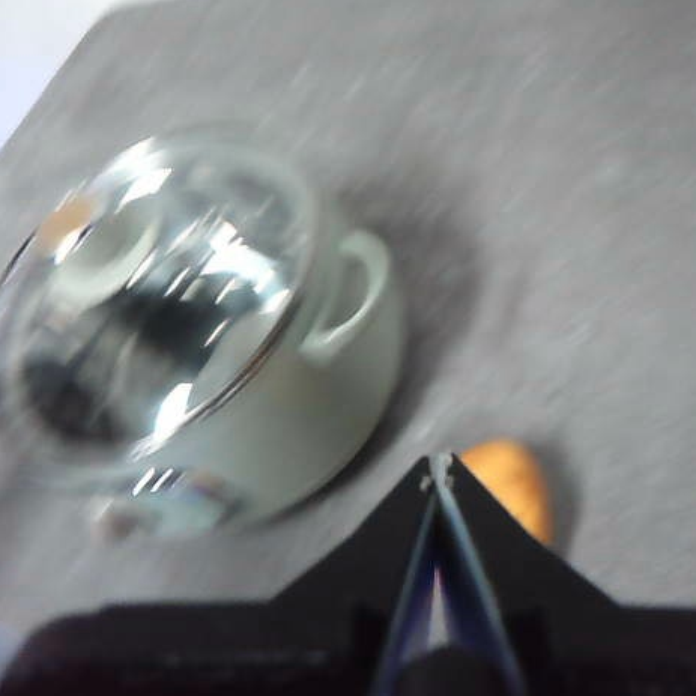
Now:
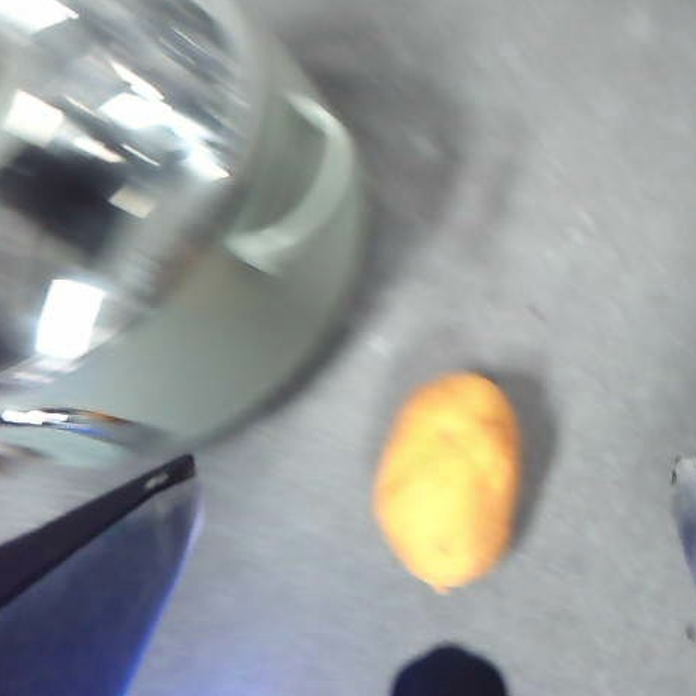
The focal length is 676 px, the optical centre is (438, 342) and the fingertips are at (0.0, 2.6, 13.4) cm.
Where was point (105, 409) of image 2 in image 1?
[211, 469]
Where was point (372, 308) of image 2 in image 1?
[413, 402]
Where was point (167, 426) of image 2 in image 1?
[257, 489]
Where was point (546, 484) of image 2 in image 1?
[574, 538]
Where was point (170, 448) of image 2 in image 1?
[248, 522]
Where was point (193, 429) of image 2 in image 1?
[276, 499]
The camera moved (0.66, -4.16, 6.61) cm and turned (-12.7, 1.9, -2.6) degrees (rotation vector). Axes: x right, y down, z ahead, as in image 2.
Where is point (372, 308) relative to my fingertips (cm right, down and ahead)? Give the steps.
In image 1: (413, 402)
Lens distortion: small
Corrected for the turn = (413, 402) rotated by (12.7, -1.9, 2.6) degrees = (391, 250)
Disparity in y = 250 - 308 = -58 px
Pixels from centre = 250 - 342 = -92 px
Depth = (focal length · move down - pixels from centre · move ahead) / disparity = (676 · (-4.16) - (-92) · 6.61) / (-58) = (-2812.16 - (-608.12)) / (-58) = -2204.04 / (-58) = 38.0 cm
Right of the camera = (x - centre x) · depth / focal length = (372 - 438) · 38.0 / 676 = -3.7 cm
Down from the camera = (y - centre y) · depth / focal length = (308 - 342) · 38.0 / 676 = -1.9 cm
Offset = (right, down, depth) - fingertips = (-3.7, -1.9, 38.0) - (0.0, 2.6, 13.4) = (-3.7, -4.5, 24.6) cm
If I closed now, would that point be between the fingertips? no
